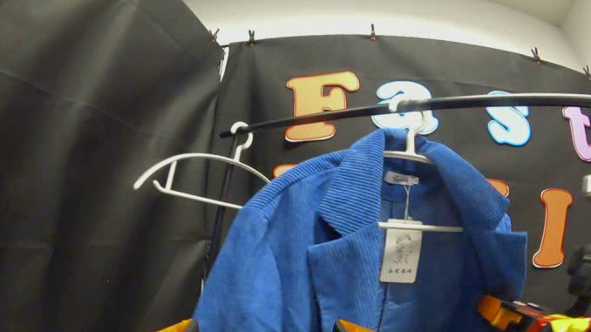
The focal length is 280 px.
the spot at pixel (247, 1) z distance from camera:
1.591 meters
camera depth of the spot at pixel (148, 147):
0.695 meters
which nearer the spot at pixel (276, 317) or the spot at pixel (129, 88):
The spot at pixel (276, 317)
the spot at pixel (142, 74) camera distance:
0.638 meters
